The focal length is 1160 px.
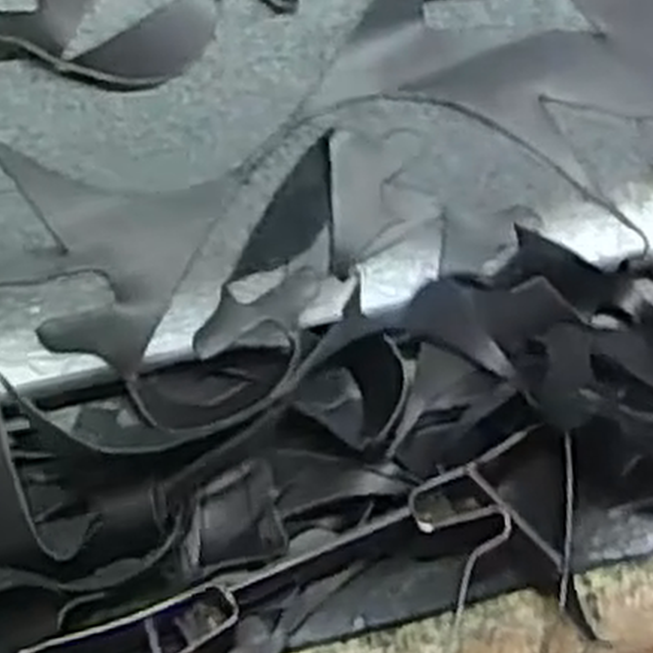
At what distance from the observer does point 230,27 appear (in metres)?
0.58

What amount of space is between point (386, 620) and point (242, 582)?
69 millimetres

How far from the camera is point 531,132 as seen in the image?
59.3 centimetres

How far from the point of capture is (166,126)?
0.56 metres

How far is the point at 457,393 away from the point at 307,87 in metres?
0.17

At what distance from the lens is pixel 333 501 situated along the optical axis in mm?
547

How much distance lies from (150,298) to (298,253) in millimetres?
73

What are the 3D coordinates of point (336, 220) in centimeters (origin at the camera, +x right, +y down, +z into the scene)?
(0.5, -5.0, 55.8)

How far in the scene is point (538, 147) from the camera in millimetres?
590

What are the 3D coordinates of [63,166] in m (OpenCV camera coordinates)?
(-0.123, -0.075, 0.545)

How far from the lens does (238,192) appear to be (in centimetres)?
55.5

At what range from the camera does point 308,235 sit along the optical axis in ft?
1.82

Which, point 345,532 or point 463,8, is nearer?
point 345,532

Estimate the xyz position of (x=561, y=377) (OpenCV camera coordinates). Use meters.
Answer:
(0.108, 0.024, 0.541)

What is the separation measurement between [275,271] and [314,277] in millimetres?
18

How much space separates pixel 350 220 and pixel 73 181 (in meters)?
0.13

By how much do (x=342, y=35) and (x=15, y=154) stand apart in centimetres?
17.2

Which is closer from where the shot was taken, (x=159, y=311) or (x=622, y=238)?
(x=159, y=311)

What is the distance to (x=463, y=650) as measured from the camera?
53.7 cm

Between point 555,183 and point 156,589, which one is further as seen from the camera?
point 555,183

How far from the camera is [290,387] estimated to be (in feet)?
1.74
